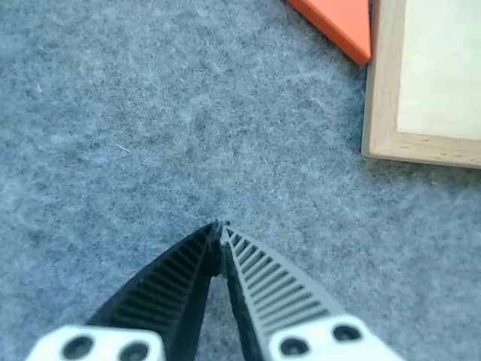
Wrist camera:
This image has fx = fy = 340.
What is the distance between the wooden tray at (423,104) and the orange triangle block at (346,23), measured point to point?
About 4.1 cm.
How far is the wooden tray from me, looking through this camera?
About 12.4 cm.
